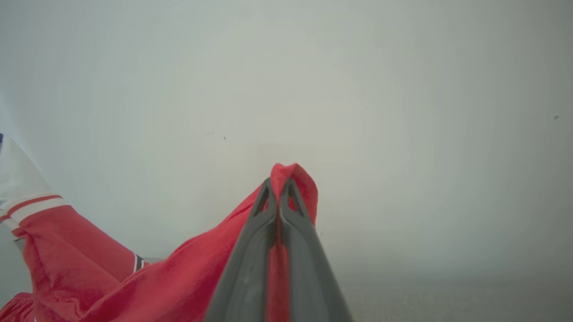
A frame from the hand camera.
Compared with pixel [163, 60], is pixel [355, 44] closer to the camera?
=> yes
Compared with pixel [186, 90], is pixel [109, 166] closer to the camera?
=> no
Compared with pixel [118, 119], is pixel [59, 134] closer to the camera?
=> no
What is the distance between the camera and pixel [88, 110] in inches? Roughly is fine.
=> Approximately 25 inches.
